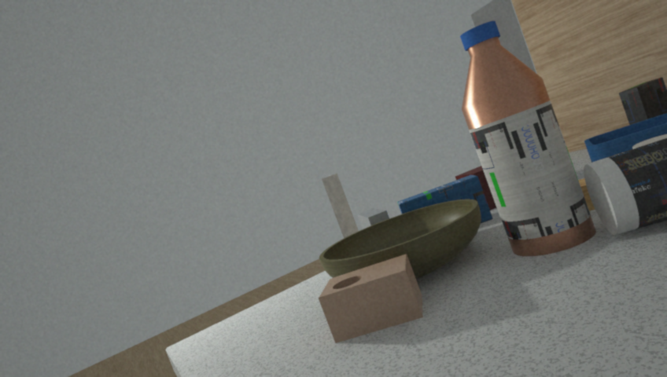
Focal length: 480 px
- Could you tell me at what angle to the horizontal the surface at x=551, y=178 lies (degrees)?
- 90 deg
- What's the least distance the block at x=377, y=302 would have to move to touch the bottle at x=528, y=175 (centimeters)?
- 9.0 centimetres
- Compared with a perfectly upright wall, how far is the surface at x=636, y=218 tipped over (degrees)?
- 34 deg
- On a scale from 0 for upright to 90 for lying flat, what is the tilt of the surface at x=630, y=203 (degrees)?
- 4 deg
